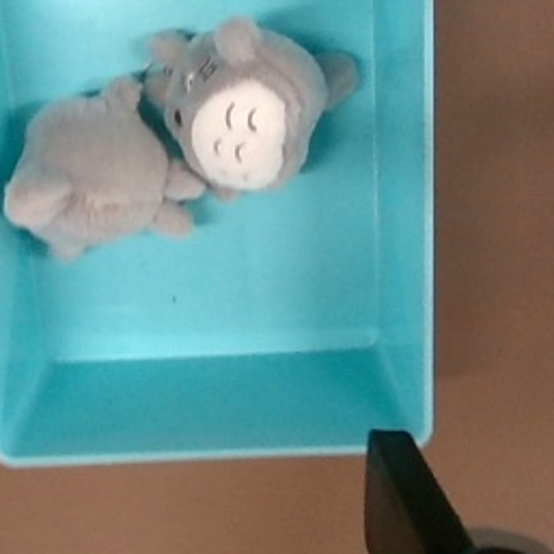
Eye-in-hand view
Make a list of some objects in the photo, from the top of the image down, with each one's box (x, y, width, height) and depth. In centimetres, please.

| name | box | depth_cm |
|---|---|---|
| gray plush toy | [147, 17, 211, 181] | 42.8 |
| gray plush toy | [4, 78, 201, 183] | 44.5 |

